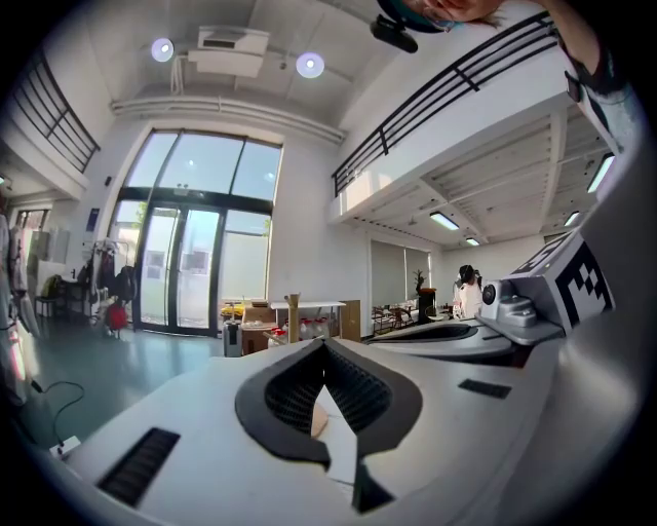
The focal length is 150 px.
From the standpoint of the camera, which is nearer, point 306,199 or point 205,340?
point 205,340

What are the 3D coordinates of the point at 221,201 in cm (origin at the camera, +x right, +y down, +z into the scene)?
(-200.1, -111.7, 258.3)

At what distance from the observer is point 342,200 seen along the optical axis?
9.182 feet

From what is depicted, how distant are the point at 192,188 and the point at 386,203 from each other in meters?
3.866

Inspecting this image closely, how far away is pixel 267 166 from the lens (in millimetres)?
3109

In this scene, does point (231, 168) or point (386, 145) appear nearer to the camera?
point (386, 145)

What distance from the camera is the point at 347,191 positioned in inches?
104.70

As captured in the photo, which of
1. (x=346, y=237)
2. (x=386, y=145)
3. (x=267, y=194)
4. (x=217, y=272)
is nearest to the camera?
(x=386, y=145)

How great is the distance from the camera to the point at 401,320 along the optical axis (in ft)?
12.262

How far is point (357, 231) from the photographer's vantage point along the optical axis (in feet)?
11.987

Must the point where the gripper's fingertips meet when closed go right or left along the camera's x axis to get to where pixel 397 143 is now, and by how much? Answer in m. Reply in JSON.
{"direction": "right", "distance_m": 1.095}

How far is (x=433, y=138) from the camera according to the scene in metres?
1.201

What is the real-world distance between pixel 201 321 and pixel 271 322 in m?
1.421

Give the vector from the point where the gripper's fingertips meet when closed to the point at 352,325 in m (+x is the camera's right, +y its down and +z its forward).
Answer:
(0.606, 1.378, 3.062)

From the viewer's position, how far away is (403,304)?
171.17 inches

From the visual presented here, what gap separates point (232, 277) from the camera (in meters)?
2.602

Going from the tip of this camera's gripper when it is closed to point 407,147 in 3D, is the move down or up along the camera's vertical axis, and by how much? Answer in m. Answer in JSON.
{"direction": "up", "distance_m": 1.433}

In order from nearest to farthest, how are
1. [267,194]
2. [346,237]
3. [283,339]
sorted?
1. [283,339]
2. [267,194]
3. [346,237]

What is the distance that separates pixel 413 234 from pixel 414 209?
1891 millimetres

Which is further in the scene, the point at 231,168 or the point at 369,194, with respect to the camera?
the point at 231,168

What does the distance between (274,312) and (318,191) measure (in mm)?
2668

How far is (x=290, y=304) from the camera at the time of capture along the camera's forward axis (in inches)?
12.84

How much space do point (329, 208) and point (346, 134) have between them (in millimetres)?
2170

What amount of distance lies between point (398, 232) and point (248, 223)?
4016mm

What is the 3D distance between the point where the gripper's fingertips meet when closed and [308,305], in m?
2.366

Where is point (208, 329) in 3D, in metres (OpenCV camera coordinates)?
(-2.076, 1.264, 2.265)

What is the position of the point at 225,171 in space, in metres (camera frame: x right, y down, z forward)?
(-2.079, -1.858, 2.667)
